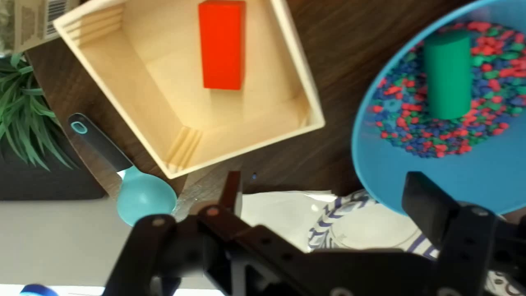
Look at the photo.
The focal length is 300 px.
Query: Longest visible extent of the green round-ended block at (446, 46)?
Result: About 6.3 centimetres.
Query: From the camera, how far is the green round-ended block at (446, 46)?
Result: About 20.7 centimetres.
Query: Can you tell how far the blue bowl at (481, 176) is from the camera?
Result: About 26.2 centimetres.
